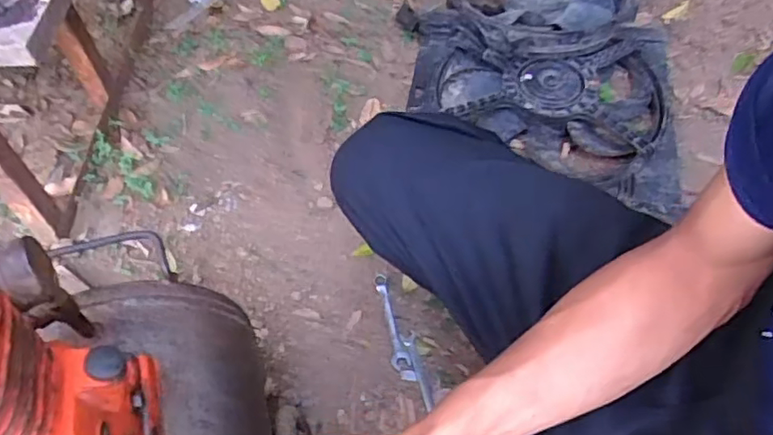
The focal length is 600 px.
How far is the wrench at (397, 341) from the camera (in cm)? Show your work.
Edges: (376, 275), (408, 381)
True size across the line of sight ≈ 15.6 cm
Size in pixels = √((408 - 376)² + (381 - 275)²) = 111 px
Distance from the camera = focal length · true size / size in pixels = 600 · 15.6 / 111 = 84.3 cm
